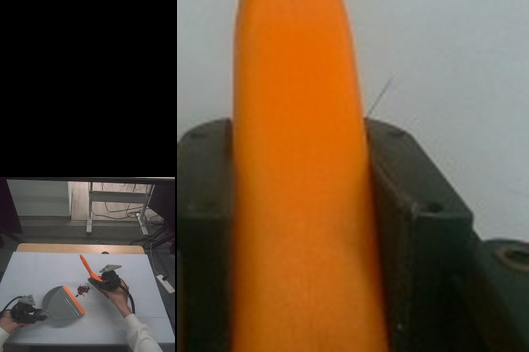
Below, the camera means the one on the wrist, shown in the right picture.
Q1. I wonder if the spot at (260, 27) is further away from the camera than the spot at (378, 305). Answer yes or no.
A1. Yes.

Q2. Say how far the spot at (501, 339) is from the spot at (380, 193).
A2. About 1.1 inches.

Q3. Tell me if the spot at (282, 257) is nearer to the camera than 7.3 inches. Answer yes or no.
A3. Yes.

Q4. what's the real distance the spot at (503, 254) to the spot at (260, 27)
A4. About 2.4 inches.

